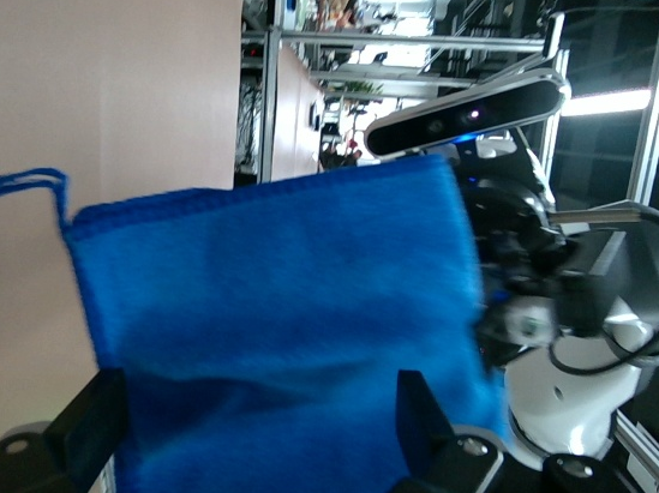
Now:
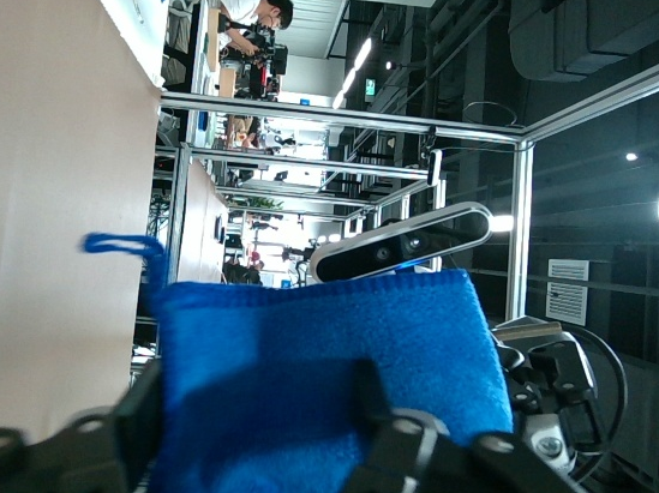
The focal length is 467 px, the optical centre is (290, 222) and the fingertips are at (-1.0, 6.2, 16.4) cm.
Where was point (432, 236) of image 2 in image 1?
[493, 108]
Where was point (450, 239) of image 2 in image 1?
[515, 110]
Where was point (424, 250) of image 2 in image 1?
[483, 122]
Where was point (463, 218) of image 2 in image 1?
[531, 88]
